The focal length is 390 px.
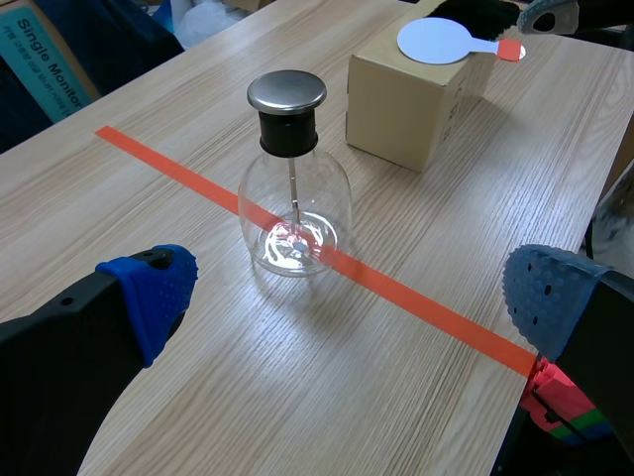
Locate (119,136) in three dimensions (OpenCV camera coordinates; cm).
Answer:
(-24.3, -13.3, 46.7)

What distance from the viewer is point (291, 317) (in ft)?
1.032

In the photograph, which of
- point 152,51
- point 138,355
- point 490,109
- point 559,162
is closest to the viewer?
point 138,355

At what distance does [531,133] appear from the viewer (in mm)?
445

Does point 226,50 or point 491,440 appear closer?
point 491,440

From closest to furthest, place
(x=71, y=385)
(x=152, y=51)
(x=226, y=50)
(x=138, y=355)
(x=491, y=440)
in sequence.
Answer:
(x=71, y=385)
(x=138, y=355)
(x=491, y=440)
(x=226, y=50)
(x=152, y=51)

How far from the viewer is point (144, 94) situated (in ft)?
1.706

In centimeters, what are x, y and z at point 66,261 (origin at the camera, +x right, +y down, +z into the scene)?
(-23.4, 1.4, 35.6)

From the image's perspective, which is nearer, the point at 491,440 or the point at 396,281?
the point at 491,440

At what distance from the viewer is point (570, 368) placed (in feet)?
0.294

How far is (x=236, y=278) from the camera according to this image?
13.34 inches

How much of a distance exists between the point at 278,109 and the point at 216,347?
0.603 feet

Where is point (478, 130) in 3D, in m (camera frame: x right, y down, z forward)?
(0.185, -0.136, 0.453)

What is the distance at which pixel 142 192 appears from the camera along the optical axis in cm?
40.5

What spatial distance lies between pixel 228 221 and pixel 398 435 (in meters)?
0.238

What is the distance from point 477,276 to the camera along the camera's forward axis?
1.092ft

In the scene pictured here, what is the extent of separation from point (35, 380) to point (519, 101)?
21.72 inches

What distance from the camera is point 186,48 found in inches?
79.93

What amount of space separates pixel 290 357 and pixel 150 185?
24.6 cm

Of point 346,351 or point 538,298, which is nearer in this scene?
point 538,298

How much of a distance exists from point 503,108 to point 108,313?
0.513 m

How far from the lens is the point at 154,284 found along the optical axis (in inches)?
3.53

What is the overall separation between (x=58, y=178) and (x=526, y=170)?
0.506 meters
